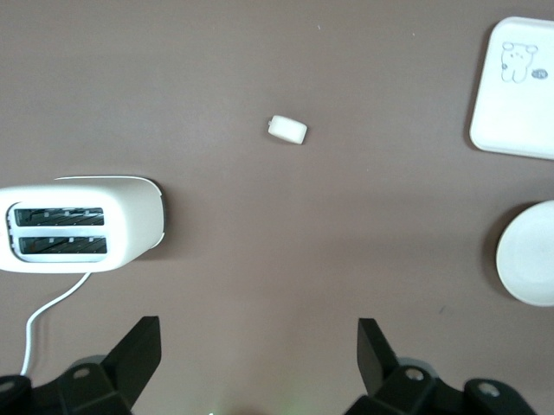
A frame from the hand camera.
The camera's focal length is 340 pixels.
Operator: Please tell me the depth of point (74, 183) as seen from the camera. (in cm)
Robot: 51.3 cm
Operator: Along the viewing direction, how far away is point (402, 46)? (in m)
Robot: 0.574 m
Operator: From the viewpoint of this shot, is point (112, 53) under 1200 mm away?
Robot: yes
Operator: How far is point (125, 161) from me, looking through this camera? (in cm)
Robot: 61.1 cm
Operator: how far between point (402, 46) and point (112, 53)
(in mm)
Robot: 503 mm
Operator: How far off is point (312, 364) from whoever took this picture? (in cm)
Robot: 67.5 cm
